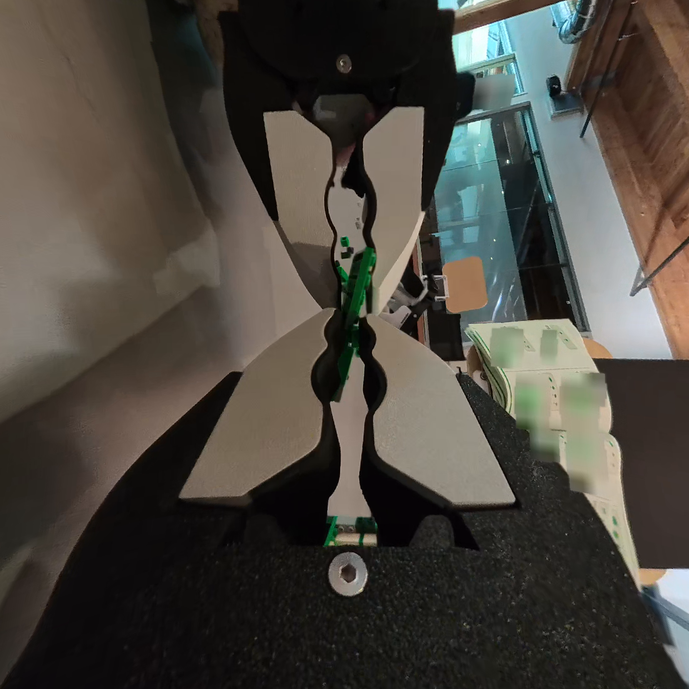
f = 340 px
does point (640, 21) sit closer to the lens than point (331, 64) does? nope
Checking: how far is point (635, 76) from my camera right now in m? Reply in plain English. The range from the camera to point (635, 76) is 3.94 metres.
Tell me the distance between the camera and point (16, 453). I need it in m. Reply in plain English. The distance from the camera to point (16, 453) comes out to 0.09 metres.
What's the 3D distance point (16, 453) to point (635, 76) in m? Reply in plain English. Straight-line distance, point (16, 453) to point (635, 76): 6.20 metres.
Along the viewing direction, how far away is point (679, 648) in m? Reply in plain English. Point (679, 648) has a depth from the camera of 2.60 metres.
